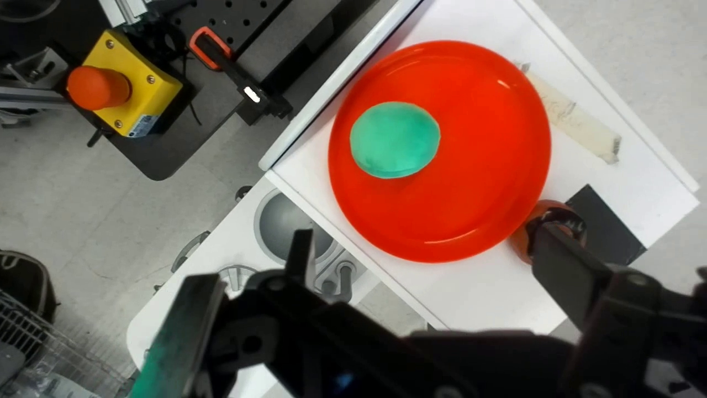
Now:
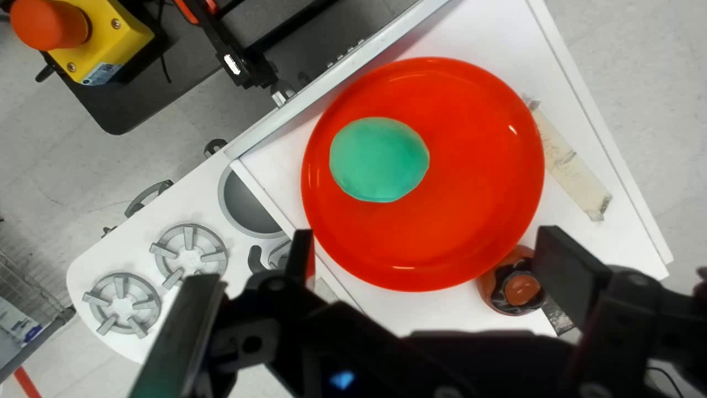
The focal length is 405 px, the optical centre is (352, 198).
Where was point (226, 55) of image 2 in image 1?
[246, 87]
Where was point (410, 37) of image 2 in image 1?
[403, 30]
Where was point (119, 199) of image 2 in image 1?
[162, 264]
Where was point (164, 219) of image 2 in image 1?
[209, 266]
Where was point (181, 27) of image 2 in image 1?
[202, 77]
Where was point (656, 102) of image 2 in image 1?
[660, 71]
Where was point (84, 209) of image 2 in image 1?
[132, 280]
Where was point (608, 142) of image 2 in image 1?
[603, 87]
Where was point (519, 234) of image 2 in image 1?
[539, 186]
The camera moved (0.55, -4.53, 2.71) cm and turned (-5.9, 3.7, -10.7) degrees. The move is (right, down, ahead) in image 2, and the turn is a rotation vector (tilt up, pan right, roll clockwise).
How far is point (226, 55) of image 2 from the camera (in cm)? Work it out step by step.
Match in image 1: (246, 87)
Lens distortion: small
Corrected for the turn = (246, 87) rotated by (5.9, -3.7, 10.7) degrees = (241, 17)
Disparity in y = 17 - 55 = -38 px
Pixels from centre = 17 - 198 = -181 px
Depth = (focal length · move down - pixels from centre · move ahead) / disparity = (405 · (-4.53) - (-181) · 2.71) / (-38) = (-1834.65 - (-490.51)) / (-38) = -1344.14 / (-38) = 35.4 cm
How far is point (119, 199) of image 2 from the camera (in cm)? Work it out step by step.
Match in image 1: (162, 264)
Lens distortion: small
Corrected for the turn = (162, 264) rotated by (5.9, -3.7, 10.7) degrees = (125, 184)
Disparity in y = 184 - 199 = -15 px
Pixels from centre = 184 - 198 = -14 px
Depth = (focal length · move down - pixels from centre · move ahead) / disparity = (405 · (-4.53) - (-14) · 2.71) / (-15) = (-1834.65 - (-37.94)) / (-15) = -1796.71 / (-15) = 119.8 cm
